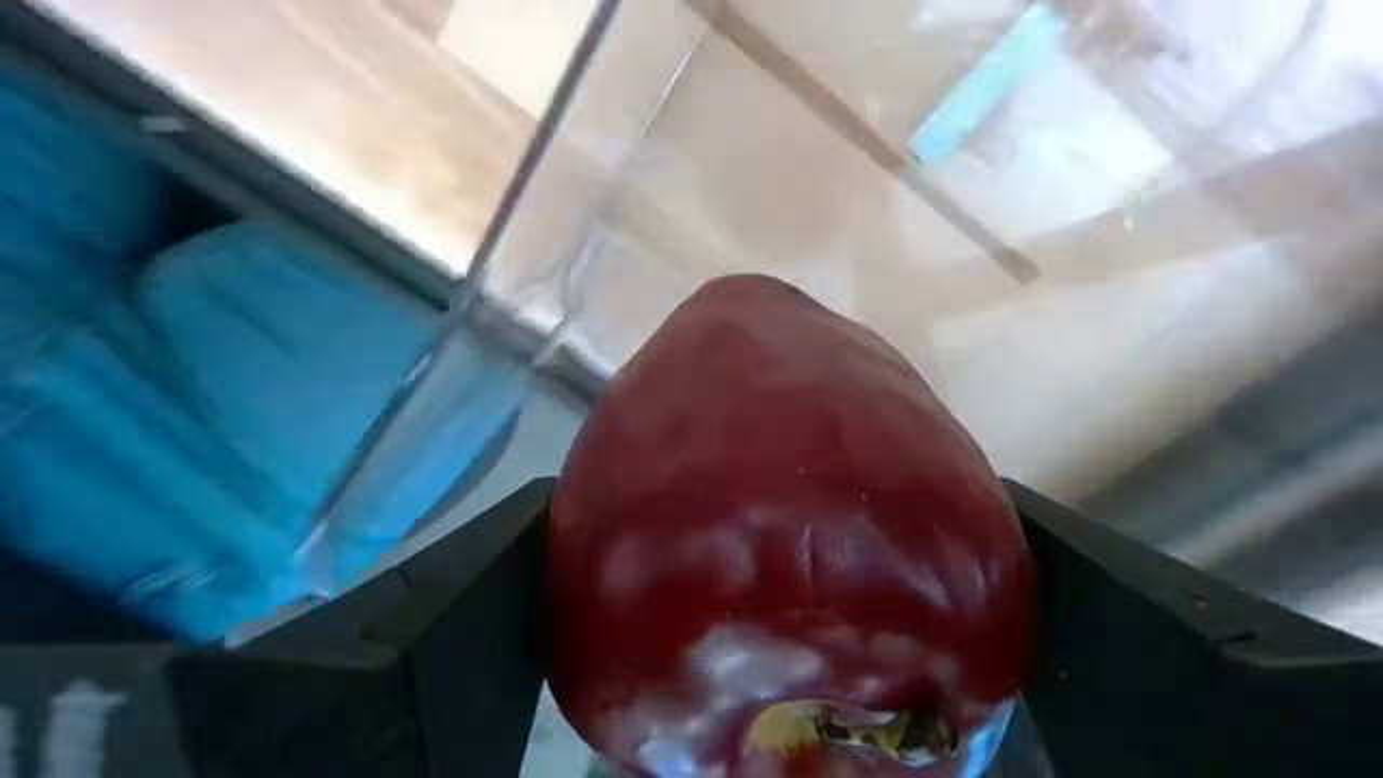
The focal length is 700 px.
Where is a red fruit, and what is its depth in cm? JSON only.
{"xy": [789, 565], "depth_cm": 7.1}
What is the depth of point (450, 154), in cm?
18.5
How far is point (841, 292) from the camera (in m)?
0.19
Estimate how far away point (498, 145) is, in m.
0.18
